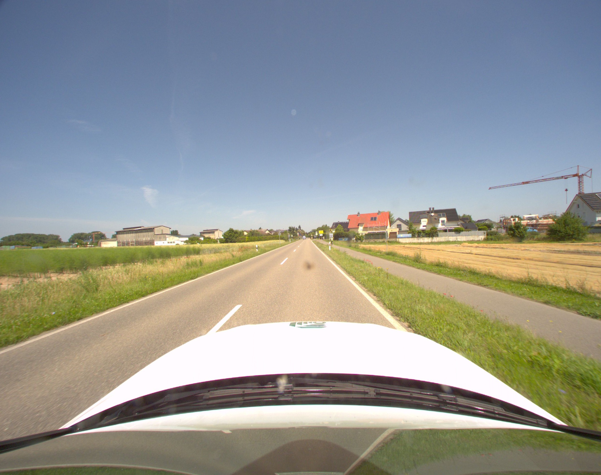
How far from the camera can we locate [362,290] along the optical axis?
20.6 ft

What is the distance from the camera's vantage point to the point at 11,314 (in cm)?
516

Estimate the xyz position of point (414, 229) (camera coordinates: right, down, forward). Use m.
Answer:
(32.51, -1.78, 66.57)

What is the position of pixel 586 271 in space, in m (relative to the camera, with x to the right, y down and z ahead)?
(14.58, 1.82, 11.63)

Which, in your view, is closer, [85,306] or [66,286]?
[85,306]

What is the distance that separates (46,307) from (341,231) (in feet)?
238

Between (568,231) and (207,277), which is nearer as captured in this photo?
(207,277)

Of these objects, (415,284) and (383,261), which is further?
(383,261)

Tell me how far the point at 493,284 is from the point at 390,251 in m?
13.1

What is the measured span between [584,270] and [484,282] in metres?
9.19

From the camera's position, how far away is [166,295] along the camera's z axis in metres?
6.67

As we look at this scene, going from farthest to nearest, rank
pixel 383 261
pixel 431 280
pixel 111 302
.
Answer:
pixel 383 261
pixel 431 280
pixel 111 302

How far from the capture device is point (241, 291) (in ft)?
21.3

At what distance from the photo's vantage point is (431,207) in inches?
3065

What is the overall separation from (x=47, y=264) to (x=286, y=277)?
15.4m

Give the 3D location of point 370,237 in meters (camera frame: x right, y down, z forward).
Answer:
(21.08, 0.33, 72.40)

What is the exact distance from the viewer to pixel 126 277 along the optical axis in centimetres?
889

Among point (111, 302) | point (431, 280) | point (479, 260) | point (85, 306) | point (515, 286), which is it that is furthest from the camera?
point (479, 260)

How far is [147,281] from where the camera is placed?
27.3ft

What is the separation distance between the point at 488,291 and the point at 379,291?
14.7 ft

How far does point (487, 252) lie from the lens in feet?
83.5

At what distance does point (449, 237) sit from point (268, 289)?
69.8 m

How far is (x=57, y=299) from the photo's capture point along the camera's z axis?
253 inches
